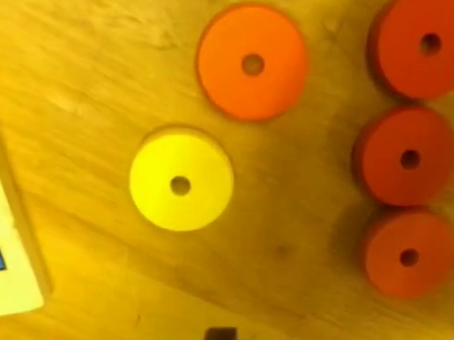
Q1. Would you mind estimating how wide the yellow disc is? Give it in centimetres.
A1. About 3.6 centimetres.

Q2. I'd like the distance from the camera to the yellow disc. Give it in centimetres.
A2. About 22.4 centimetres.

